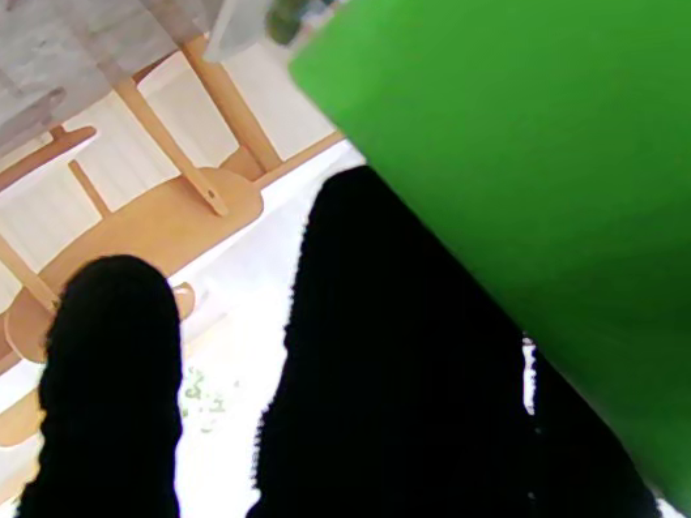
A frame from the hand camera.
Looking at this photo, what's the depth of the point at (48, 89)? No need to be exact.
about 43 cm
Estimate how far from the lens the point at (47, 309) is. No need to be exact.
about 47 cm
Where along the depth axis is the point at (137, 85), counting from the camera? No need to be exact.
about 51 cm
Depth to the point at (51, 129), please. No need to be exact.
about 50 cm
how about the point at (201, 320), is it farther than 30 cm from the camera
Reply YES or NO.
YES
